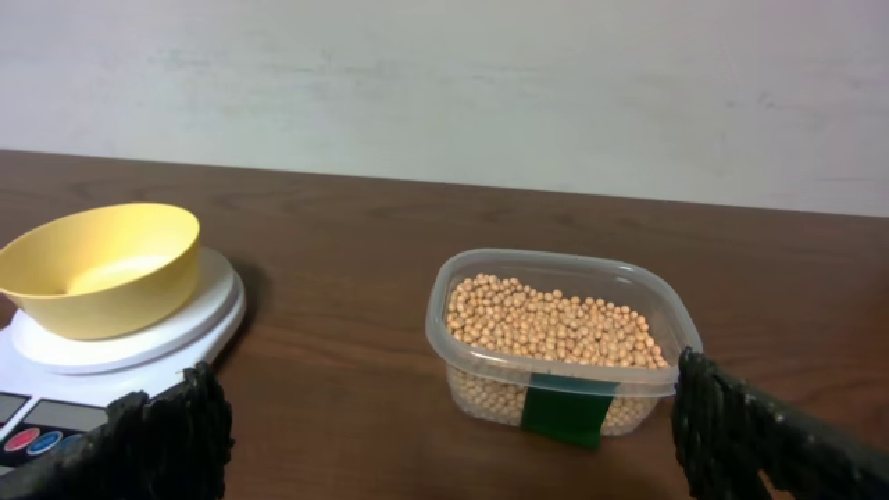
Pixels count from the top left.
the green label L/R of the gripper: Right
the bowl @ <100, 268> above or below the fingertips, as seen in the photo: Above
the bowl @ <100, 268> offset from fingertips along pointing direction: 22.7cm
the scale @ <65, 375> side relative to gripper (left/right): Left
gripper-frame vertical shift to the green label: 12.8cm down
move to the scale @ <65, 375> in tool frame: 23.7cm left; 12.0cm down; 15.0cm forward
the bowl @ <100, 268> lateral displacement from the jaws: 25.8cm left
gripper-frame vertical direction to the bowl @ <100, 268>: Down
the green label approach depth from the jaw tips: 12.8cm
